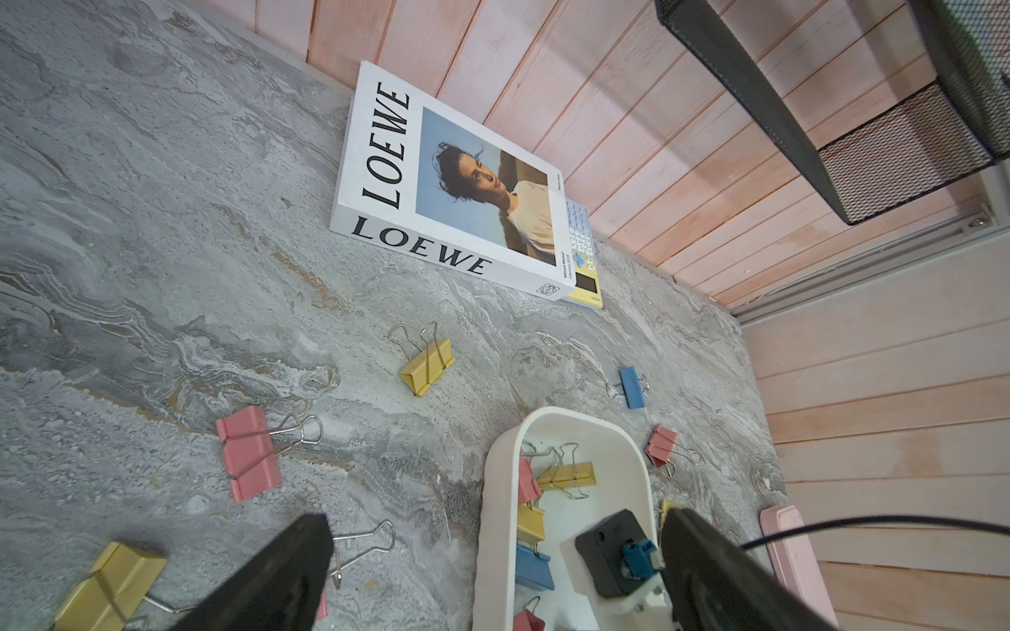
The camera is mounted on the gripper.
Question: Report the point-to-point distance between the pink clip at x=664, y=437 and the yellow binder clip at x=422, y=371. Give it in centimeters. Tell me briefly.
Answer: That's roughly 33.4 cm.

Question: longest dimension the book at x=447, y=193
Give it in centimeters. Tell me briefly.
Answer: Probably 26.3 cm.

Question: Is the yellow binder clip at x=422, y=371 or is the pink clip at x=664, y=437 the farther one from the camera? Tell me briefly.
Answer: The pink clip.

